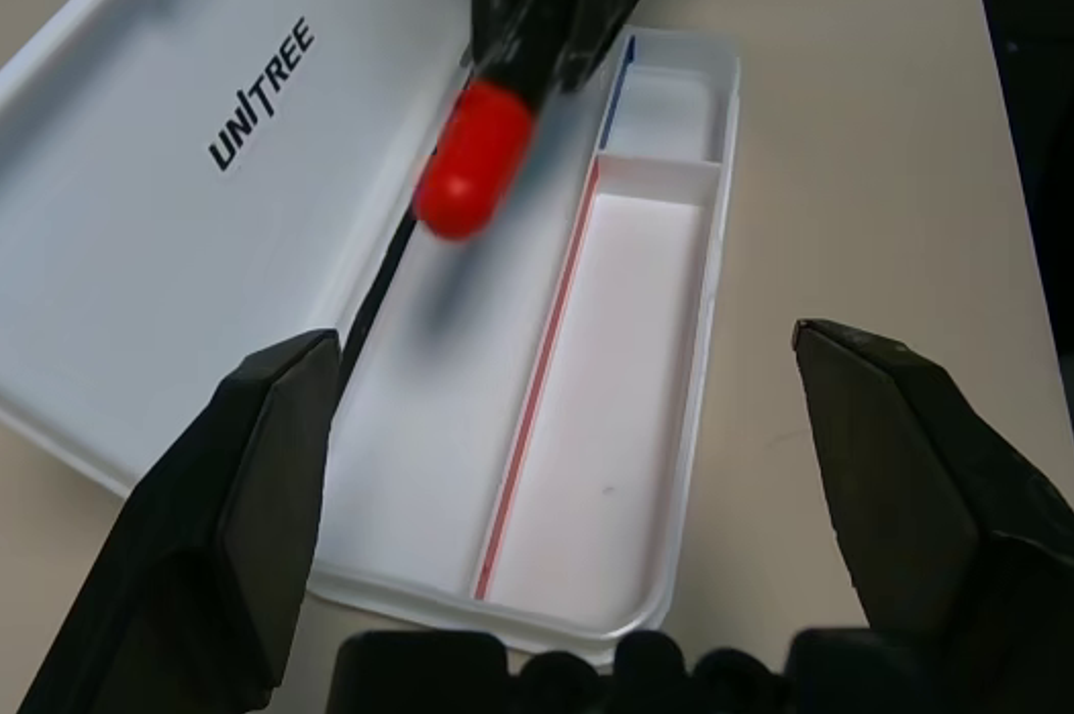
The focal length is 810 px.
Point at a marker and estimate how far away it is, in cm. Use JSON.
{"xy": [476, 160], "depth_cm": 18.4}
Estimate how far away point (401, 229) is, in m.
0.23
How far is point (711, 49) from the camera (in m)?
0.27
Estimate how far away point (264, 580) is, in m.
0.09
